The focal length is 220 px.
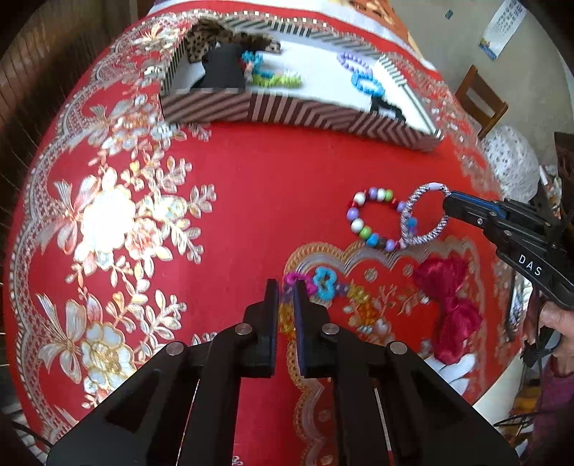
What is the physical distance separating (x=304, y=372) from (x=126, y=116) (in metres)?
0.251

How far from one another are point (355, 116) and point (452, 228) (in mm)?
178

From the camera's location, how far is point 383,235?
18.0 centimetres

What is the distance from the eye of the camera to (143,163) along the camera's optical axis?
147mm

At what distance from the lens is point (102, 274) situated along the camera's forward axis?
0.116 meters

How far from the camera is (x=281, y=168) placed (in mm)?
175

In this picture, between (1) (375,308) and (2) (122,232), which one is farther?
(1) (375,308)

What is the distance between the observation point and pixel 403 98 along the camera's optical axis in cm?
26.6

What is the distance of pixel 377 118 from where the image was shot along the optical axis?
18.6cm

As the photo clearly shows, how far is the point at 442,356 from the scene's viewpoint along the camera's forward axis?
146mm

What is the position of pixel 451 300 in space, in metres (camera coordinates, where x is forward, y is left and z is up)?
(0.160, -0.160, -0.063)

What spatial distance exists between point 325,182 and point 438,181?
181 mm

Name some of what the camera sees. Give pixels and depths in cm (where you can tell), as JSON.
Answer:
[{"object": "wooden chair", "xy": [481, 103]}, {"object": "colourful plastic chain necklace", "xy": [322, 283]}, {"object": "dark red fabric bow", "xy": [448, 304], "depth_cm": 16.1}, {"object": "leopard-print bow", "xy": [215, 36]}, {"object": "multicolour bead bracelet", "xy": [369, 218]}]

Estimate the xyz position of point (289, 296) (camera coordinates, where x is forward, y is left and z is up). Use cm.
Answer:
(14.6, -0.4, -4.1)

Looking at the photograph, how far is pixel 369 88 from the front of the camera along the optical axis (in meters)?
0.263

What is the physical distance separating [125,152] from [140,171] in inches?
1.25

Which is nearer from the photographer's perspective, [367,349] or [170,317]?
[367,349]

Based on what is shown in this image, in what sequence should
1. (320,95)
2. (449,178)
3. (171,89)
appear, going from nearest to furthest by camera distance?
1. (171,89)
2. (320,95)
3. (449,178)
